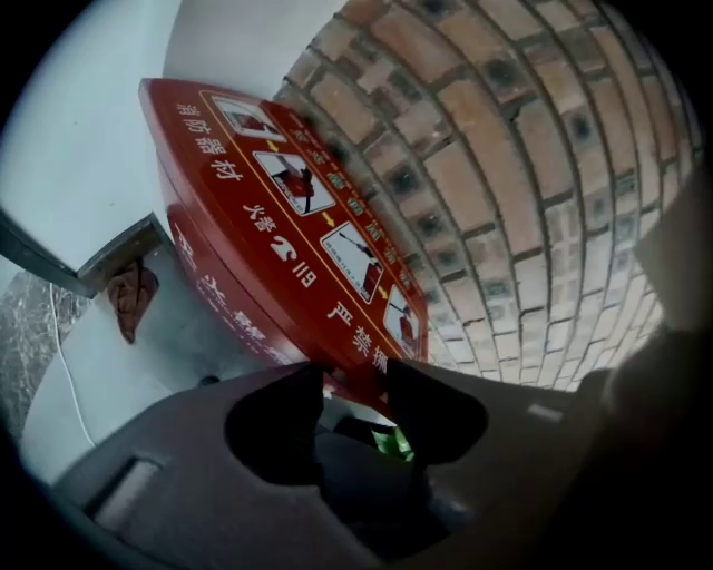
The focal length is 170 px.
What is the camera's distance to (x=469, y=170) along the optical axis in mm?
158

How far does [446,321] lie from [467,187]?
0.268 metres

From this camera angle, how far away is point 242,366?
509mm

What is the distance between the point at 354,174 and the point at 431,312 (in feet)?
0.986

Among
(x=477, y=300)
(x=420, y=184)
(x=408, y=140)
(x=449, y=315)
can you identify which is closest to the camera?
(x=408, y=140)

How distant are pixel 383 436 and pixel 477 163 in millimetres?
644

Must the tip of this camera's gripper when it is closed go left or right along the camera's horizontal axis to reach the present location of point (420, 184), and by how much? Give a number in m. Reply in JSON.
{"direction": "right", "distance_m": 0.075}

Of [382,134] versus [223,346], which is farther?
[223,346]

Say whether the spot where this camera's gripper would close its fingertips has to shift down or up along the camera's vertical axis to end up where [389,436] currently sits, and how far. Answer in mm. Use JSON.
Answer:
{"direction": "down", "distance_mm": 405}

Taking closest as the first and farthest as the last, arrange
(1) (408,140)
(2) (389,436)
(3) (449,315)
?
(1) (408,140), (3) (449,315), (2) (389,436)

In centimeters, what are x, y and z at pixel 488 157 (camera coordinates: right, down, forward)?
(15.0, -14.3, 13.7)

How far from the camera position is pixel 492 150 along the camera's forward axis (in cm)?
13.0

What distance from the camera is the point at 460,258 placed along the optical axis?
23.7cm

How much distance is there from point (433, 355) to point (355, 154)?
0.520 meters

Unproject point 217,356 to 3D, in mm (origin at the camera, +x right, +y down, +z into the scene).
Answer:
(-489, 264, 462)

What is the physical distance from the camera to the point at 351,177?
22.9cm

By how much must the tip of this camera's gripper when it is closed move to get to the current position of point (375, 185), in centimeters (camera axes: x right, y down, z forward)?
(1.9, -19.2, 11.2)

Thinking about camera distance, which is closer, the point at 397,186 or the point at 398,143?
the point at 398,143

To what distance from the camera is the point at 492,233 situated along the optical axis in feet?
0.623

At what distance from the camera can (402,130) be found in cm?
16.0

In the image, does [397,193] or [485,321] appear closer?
[397,193]

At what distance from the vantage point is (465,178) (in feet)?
0.545

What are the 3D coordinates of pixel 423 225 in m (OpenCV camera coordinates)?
(0.098, -0.083, 0.231)

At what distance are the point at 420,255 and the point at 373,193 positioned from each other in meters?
0.124

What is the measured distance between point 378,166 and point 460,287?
0.237 metres

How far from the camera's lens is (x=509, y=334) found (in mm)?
279

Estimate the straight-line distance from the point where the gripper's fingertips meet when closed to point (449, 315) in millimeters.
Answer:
283
